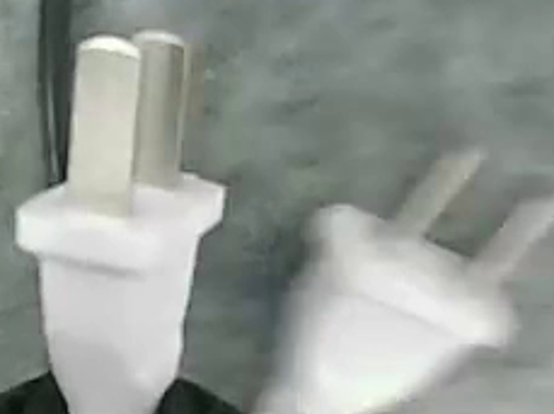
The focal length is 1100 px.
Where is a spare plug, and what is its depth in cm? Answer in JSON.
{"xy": [383, 325], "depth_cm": 13.9}
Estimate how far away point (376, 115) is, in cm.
14.1
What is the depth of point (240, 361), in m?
0.15
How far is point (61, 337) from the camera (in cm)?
11.9
